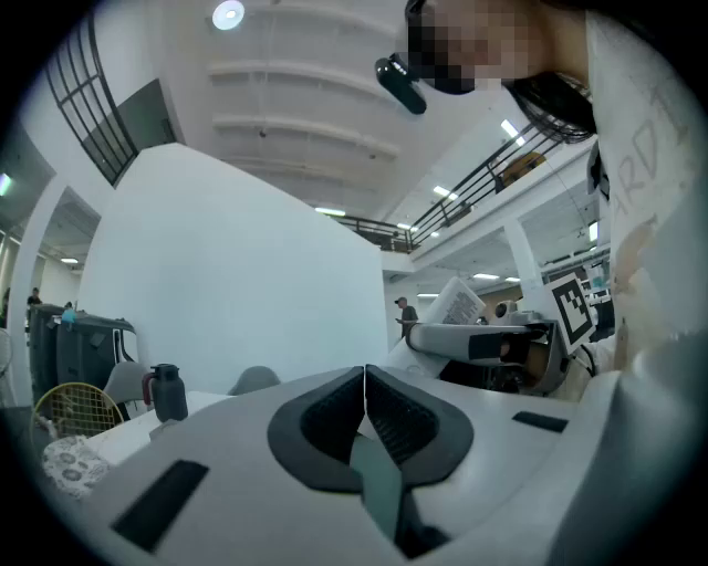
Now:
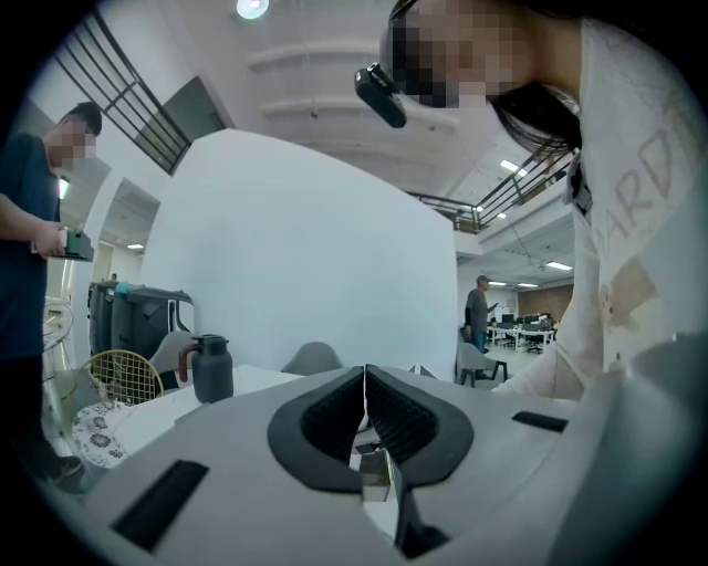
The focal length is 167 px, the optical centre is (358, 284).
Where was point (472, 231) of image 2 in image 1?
[406, 251]
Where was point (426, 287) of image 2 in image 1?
[356, 307]
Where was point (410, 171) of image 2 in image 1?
[352, 195]
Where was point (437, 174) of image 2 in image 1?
[376, 198]
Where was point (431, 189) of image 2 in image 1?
[370, 212]
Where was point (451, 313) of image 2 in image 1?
[381, 329]
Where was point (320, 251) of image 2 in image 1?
[257, 278]
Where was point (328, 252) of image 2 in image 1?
[265, 279]
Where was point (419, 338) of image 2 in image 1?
[354, 353]
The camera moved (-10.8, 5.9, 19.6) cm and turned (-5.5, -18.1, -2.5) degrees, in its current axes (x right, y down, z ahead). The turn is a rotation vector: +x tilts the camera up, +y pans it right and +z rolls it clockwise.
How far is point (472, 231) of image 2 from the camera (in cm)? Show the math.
In image 1: (406, 251)
Lens distortion: too large to triangulate
Depth by eye ≈ 331.3 cm
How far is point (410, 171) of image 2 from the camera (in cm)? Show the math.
In image 1: (352, 195)
Lens distortion: too large to triangulate
Depth by eye ≈ 417.9 cm
